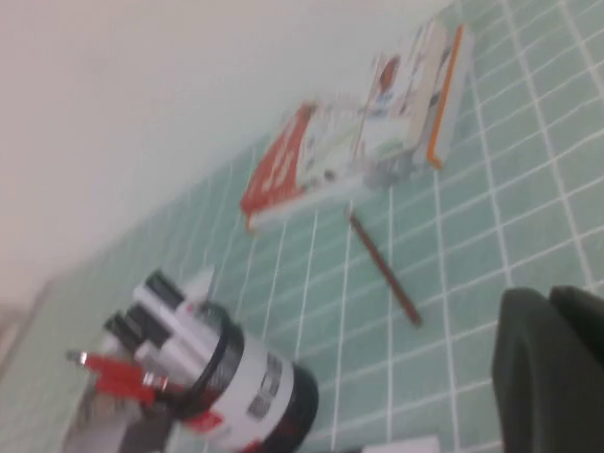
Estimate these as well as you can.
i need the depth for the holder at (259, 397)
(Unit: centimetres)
44.0
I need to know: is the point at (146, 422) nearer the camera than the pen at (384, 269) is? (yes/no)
No
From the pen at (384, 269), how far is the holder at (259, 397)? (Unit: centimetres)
15.7
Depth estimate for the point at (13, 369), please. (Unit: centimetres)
114.0
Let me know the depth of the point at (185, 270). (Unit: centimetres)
85.1
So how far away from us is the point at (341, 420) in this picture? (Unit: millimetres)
455
